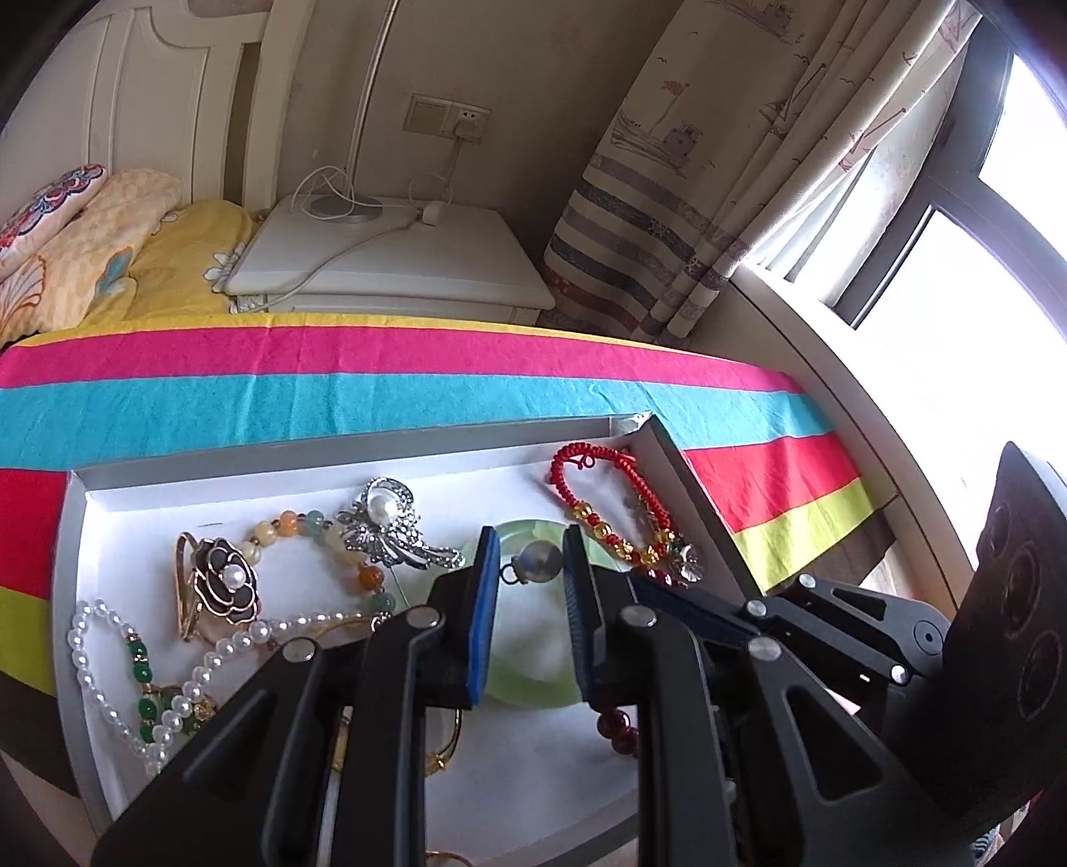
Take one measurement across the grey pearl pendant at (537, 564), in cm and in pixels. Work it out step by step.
Actual span ≈ 1.3 cm
Edges: (537, 540), (537, 583)
Span in the image = 583 - 540 = 43 px
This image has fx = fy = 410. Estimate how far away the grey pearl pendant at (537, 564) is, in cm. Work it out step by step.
Distance from the camera = focal length · actual span / span in the image = 410 · 1.3 / 43 = 12.4 cm
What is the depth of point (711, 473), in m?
0.263
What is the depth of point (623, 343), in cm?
33.2
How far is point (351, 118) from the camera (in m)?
0.583
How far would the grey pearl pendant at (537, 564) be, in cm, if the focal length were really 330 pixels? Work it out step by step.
Distance from the camera = focal length · actual span / span in the image = 330 · 1.3 / 43 = 10.0 cm
